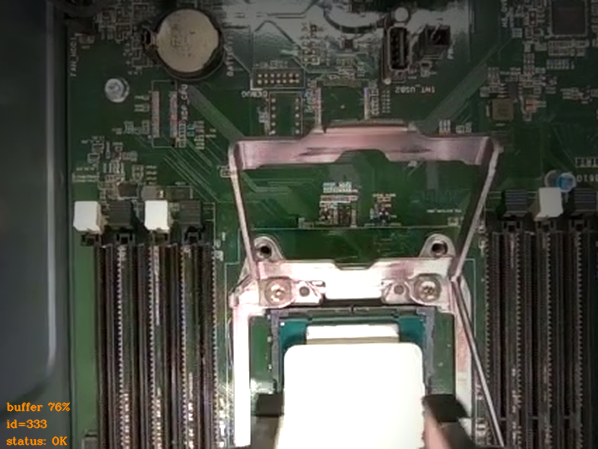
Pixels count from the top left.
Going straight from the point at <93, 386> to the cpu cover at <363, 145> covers 11.5 centimeters.
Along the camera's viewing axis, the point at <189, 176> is 18.0 centimeters out.
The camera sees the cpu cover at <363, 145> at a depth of 17.6 centimeters.
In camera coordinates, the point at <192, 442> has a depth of 18.1 centimeters.
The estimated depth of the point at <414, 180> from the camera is 17.7 centimeters.
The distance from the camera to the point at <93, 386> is 18.1 centimeters.
